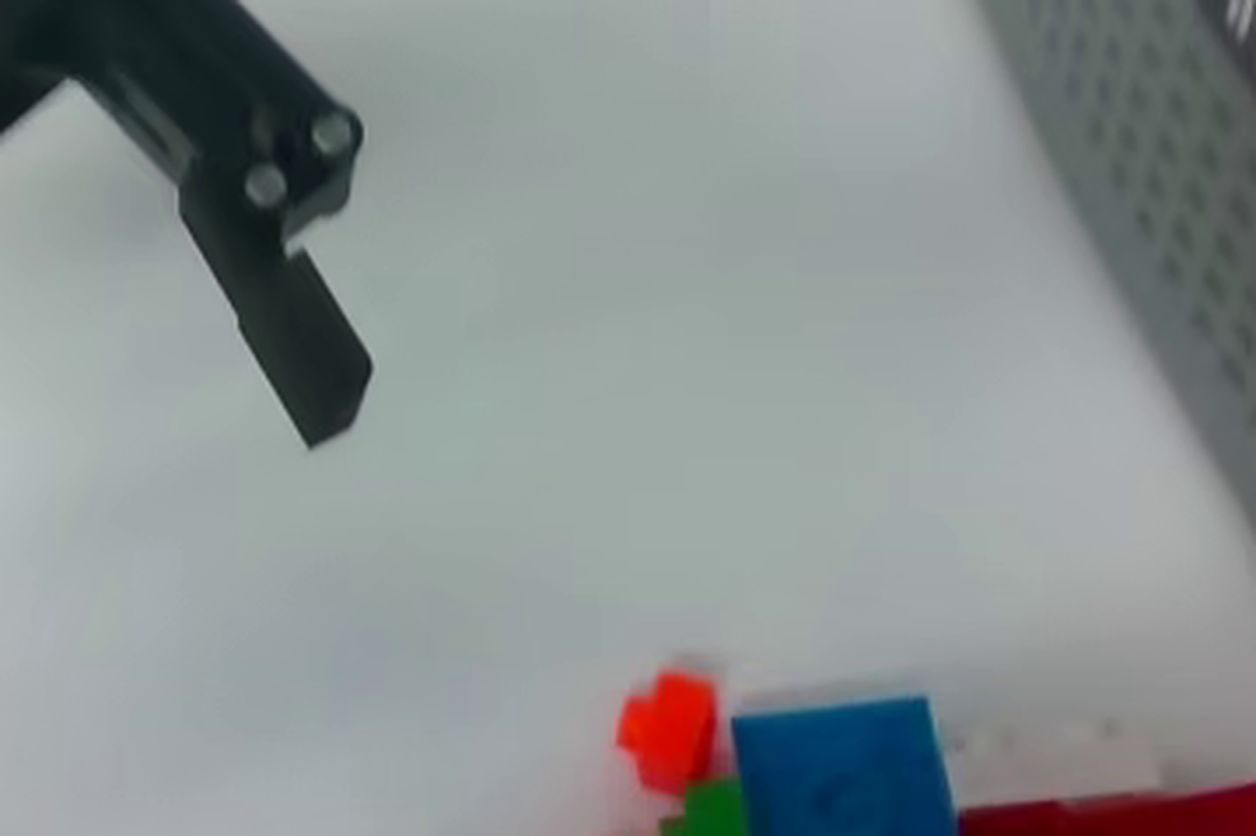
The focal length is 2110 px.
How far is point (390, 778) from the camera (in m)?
0.36
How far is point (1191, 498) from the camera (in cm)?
35.7
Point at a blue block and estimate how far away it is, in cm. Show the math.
Location: (851, 816)
Edges: (752, 811), (946, 789)
Apparent size = sqrt((946 - 752)**2 + (811 - 789)**2) = 195 px
True size ~ 3.0 cm
Depth = focal length * true size / apparent size = 2110 * 3.0 / 195 = 32.5 cm
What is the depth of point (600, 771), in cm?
35.2
